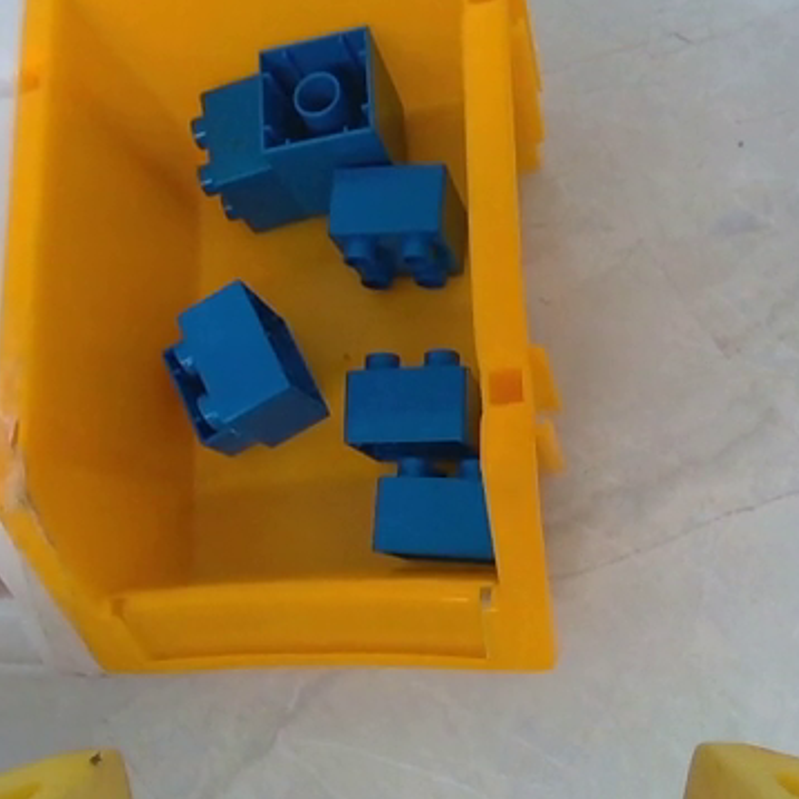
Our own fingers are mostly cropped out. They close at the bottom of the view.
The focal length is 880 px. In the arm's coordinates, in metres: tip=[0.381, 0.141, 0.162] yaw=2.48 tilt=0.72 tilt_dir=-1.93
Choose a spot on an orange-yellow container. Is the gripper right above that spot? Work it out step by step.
Orange-yellow container: at (291, 621)
Where the gripper would land: (543, 713)
Error right in the picture ~ -0.056 m
Error up in the picture ~ 0.023 m
Picture right, in the arm's axes = (cos(yaw), sin(yaw)) = (cos(2.48), sin(2.48)) = (-0.789, 0.614)
Picture up, in the arm's axes = (-sin(yaw), cos(yaw)) = (-0.614, -0.789)
Move = error right * picture right + error up * picture up = -0.056 * (-0.789, 0.614) + 0.023 * (-0.614, -0.789) = (0.030, -0.053) m
Target = tip + move = (0.381, 0.141) + (0.030, -0.053) = (0.411, 0.088) m
Distance to move = sqrt(0.030**2 + (-0.053)**2) = 0.061 m
Lined up (within 0.02 m)? 0.061 >= 0.02, so no
